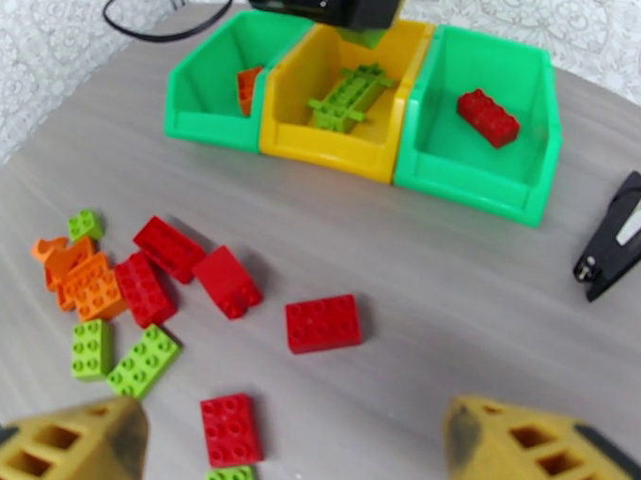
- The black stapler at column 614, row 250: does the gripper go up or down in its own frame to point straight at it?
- Down.
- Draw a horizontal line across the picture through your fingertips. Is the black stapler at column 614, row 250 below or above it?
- Above.
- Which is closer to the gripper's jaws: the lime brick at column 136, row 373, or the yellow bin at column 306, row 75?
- The lime brick.
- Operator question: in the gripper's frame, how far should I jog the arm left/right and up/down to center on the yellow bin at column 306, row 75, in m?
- 0.005 metres right / 0.049 metres up.
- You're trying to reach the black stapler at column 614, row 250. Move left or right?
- Right.
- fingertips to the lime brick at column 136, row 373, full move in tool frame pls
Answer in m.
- 0.124 metres left / 0.133 metres down / 0.124 metres forward.
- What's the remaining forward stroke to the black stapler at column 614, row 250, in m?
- 0.133 metres.
